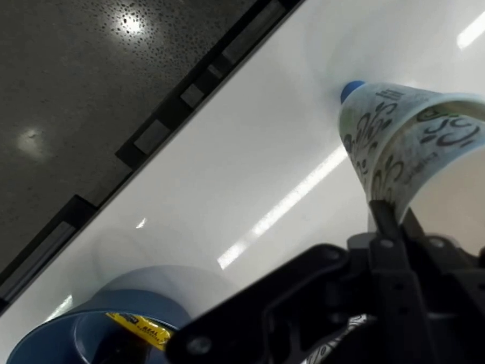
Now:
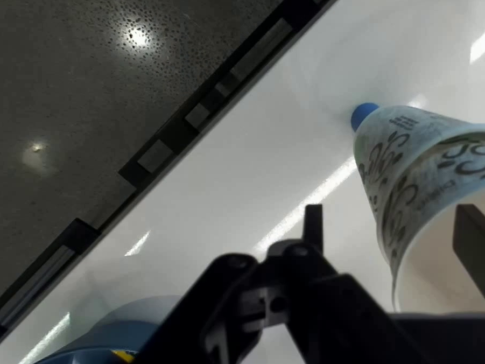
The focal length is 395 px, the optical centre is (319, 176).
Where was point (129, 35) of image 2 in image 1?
[123, 20]
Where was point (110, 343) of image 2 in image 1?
[114, 307]
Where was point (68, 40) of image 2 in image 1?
[62, 24]
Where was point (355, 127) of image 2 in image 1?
[342, 102]
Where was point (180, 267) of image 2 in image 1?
[177, 239]
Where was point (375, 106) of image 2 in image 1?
[362, 82]
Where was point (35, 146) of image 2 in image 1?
[31, 131]
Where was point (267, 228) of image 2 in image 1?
[264, 203]
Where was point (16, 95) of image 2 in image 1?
[11, 80]
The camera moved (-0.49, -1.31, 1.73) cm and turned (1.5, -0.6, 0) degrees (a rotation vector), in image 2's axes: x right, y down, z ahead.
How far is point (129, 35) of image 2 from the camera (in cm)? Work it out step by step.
Match in image 1: (123, 20)
Lens distortion: small
Without the rotation = (123, 20) rotated by (-1.5, 0.6, 0) degrees = (130, 33)
Parallax in y = 33 - 35 = -2 px, too small to triangulate
Depth by eye ≈ 105.1 cm
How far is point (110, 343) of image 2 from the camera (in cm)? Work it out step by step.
Match in image 1: (114, 307)
Lens distortion: small
Without the rotation = (114, 307) rotated by (-1.5, 0.6, 0) degrees = (117, 318)
Parallax in y = 318 - 343 = -25 px
Pixels from centre = 318 - 176 = 142 px
Depth = (focal length × move down - pixels from centre × move ahead) / parallax = (395 × (-1.31) - 142 × 1.73) / (-25) = (-517.45 - 245.66) / (-25) = -763.11 / (-25) = 30.5 cm
